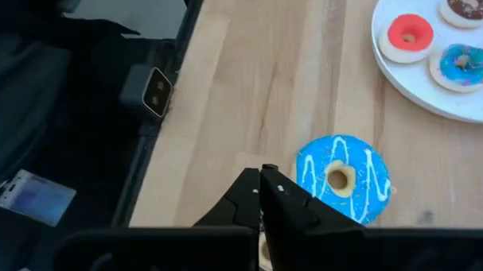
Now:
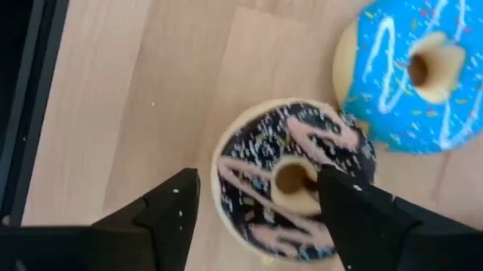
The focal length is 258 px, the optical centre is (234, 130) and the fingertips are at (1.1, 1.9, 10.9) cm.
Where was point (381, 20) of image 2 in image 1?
[306, 156]
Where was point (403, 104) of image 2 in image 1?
[324, 198]
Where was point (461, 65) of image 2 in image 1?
[355, 176]
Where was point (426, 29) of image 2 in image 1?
[330, 159]
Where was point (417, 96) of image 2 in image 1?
[333, 194]
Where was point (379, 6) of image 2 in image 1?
[305, 149]
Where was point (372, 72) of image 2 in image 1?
[305, 182]
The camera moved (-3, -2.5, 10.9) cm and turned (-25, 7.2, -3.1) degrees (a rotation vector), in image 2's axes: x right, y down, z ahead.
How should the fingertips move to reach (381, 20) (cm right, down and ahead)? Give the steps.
In image 1: (306, 156)
Lens distortion: small
Corrected for the turn = (306, 156) rotated by (25, -7.2, 3.1) degrees = (276, 44)
Parallax in x = 276 - 381 = -105 px
Pixels from centre = 276 - 234 = 42 px
Depth = (focal length * move right - pixels from centre * move ahead) / parallax = (258 * (-3) - 42 * 10.9) / (-105) = (-774 - 457.8) / (-105) = -1231.8 / (-105) = 11.7 cm
Right of the camera: about 6.8 cm
Down from the camera: about -5.1 cm
Offset = (right, down, depth) - fingertips = (6.8, -5.1, 11.7) - (1.1, 1.9, 10.9) = (5.7, -7.0, 0.8) cm
Would the fingertips close on that exact spot? no
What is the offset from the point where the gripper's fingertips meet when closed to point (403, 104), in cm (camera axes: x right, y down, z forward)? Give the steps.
In image 1: (324, 198)
Lens distortion: small
Corrected for the turn = (324, 198) rotated by (25, -7.2, 3.1) degrees = (287, 87)
Parallax in x = 287 - 403 = -116 px
Pixels from centre = 287 - 234 = 53 px
Depth = (focal length * move right - pixels from centre * move ahead) / parallax = (258 * (-3) - 53 * 10.9) / (-116) = (-774 - 577.7) / (-116) = -1351.7 / (-116) = 11.7 cm
Right of the camera = (x - centre x) * depth / focal length = (403 - 234) * 11.7 / 258 = 7.7 cm
Down from the camera = (y - centre y) * depth / focal length = (104 - 130) * 11.7 / 258 = -1.2 cm
Offset = (right, down, depth) - fingertips = (7.7, -1.2, 11.7) - (1.1, 1.9, 10.9) = (6.6, -3.1, 0.8) cm
Would the fingertips close on that exact spot? no
